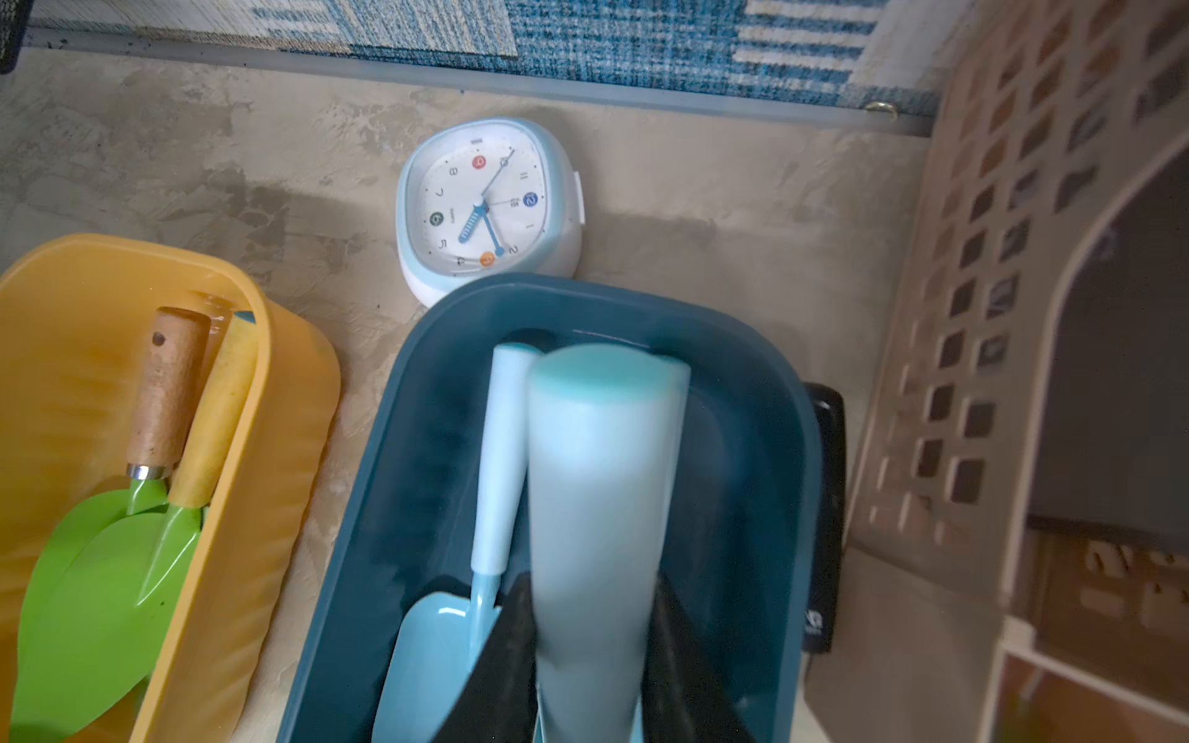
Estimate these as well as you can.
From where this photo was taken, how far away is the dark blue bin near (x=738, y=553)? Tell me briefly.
About 7.5in from the camera.
